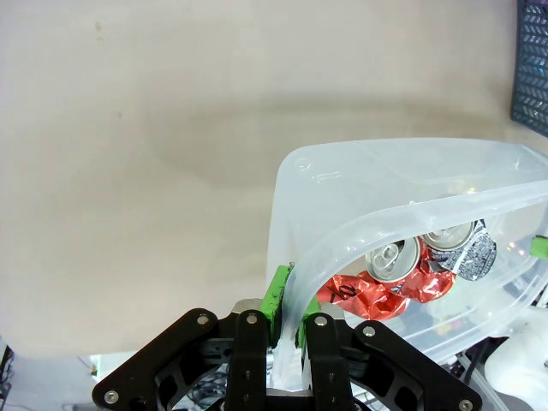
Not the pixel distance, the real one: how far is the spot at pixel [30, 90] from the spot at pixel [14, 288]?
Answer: 268 millimetres
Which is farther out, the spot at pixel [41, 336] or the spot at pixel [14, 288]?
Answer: The spot at pixel [41, 336]
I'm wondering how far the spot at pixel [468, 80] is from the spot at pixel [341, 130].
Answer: 218 millimetres
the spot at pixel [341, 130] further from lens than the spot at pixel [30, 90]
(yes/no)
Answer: Yes
